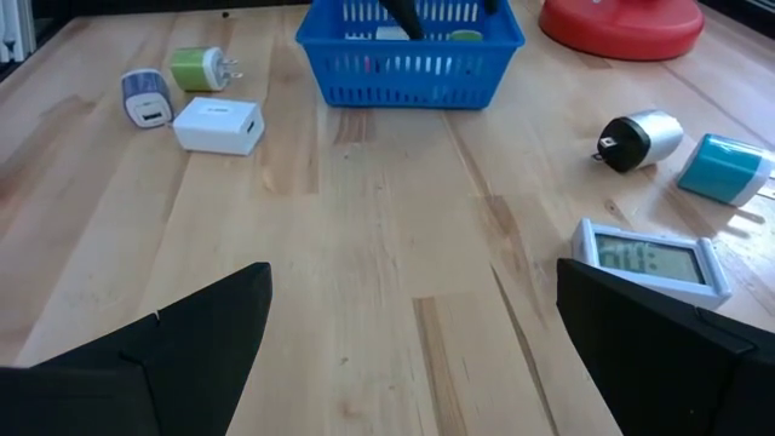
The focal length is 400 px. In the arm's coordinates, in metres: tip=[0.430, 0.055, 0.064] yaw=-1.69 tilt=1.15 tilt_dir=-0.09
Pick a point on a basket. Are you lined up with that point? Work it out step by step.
Basket: at (440, 73)
Where the gripper would land if it went straight down: (422, 391)
Error right in the image ≈ 0.025 m
Error up in the image ≈ 0.202 m
Image right, in the arm's axes = (cos(yaw), sin(yaw)) = (cos(-1.69), sin(-1.69)) = (-0.119, -0.993)
Image up, in the arm's axes = (-sin(yaw), cos(yaw)) = (0.993, -0.119)
Move = error right × image right + error up × image up = 0.025 × (-0.119, -0.993) + 0.202 × (0.993, -0.119) = (0.198, -0.049) m
Goal = tip + move = (0.430, 0.055) + (0.198, -0.049) = (0.628, 0.006) m
Distance to move = √(0.198² + (-0.049)²) = 0.204 m
Lined up (within 0.02 m)? 0.204 ≥ 0.02, so no
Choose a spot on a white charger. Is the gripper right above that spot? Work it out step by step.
White charger: at (219, 125)
Where the gripper would land if it went straight down: (422, 391)
Error right in the image ≈ -0.123 m
Error up in the image ≈ 0.160 m
Image right, in the arm's axes = (cos(yaw), sin(yaw)) = (cos(-1.69), sin(-1.69)) = (-0.119, -0.993)
Image up, in the arm's axes = (-sin(yaw), cos(yaw)) = (0.993, -0.119)
Move = error right × image right + error up × image up = -0.123 × (-0.119, -0.993) + 0.160 × (0.993, -0.119) = (0.174, 0.103) m
Goal = tip + move = (0.430, 0.055) + (0.174, 0.103) = (0.604, 0.158) m
Distance to move = √(0.174² + 0.103²) = 0.202 m
Lined up (within 0.02 m)? 0.202 ≥ 0.02, so no
